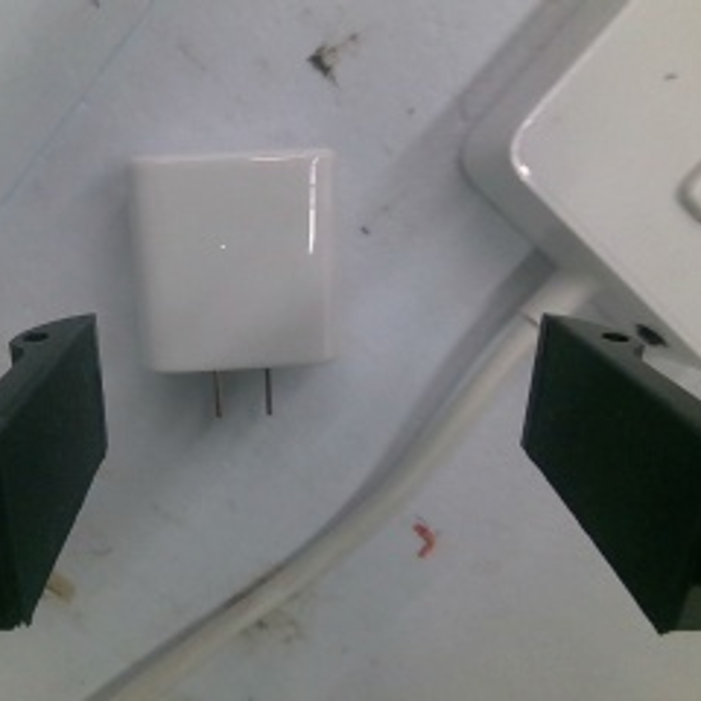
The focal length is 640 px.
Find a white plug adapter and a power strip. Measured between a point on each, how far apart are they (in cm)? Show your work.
White plug adapter: pixel (232, 211), depth ≈ 13.7 cm
Power strip: pixel (670, 153), depth ≈ 13.6 cm
Offset across the image ≈ 9.5 cm
Depth offset = 13.7 - 13.6 = 0.1 cm
Straight-line distance = √(offset across the image² + depth offset²) = √(9.5² + 0.1²) = 9.5 cm
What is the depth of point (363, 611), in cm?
19.3
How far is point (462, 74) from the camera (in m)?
0.16
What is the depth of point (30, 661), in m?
0.19
